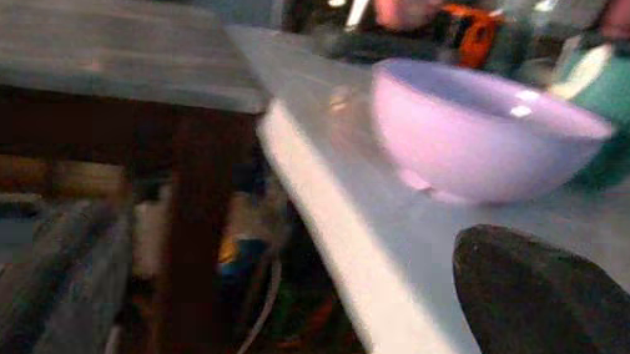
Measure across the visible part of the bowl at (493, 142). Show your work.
Real span: about 12.3 cm
Endpoints: (372, 118), (588, 161)
Span in the image = sqrt((588 - 372)^2 + (161 - 118)^2) = 220 px
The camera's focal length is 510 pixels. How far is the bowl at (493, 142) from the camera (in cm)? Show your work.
Depth = focal length * real span / span in the image = 510 * 12.3 / 220 = 28.5 cm
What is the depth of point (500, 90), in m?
0.362
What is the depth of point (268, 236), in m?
0.849
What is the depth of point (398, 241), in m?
0.255
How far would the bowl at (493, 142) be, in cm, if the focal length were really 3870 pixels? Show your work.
Depth = focal length * real span / span in the image = 3870 * 12.3 / 220 = 216.4 cm
